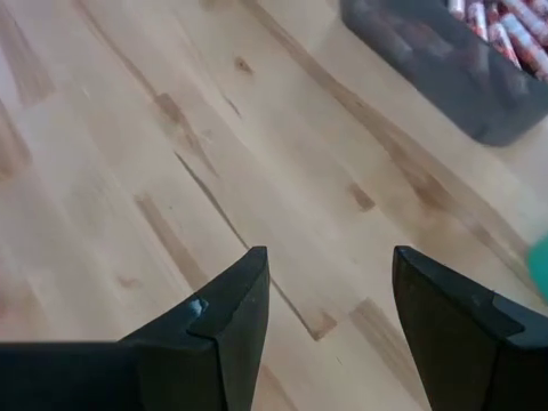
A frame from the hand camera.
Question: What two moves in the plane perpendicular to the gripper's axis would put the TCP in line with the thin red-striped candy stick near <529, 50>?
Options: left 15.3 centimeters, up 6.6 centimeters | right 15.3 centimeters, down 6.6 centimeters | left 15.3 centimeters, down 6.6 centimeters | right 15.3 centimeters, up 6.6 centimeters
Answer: right 15.3 centimeters, up 6.6 centimeters

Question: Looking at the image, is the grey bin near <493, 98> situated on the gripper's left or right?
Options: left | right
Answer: right

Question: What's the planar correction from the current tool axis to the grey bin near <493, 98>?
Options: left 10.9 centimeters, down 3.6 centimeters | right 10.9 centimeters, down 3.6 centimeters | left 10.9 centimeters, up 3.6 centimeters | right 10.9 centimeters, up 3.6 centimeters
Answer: right 10.9 centimeters, up 3.6 centimeters

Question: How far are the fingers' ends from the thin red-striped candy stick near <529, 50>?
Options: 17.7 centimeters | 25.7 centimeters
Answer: 25.7 centimeters

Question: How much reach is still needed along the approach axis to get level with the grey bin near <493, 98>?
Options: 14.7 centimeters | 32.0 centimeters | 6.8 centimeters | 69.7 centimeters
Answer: 14.7 centimeters

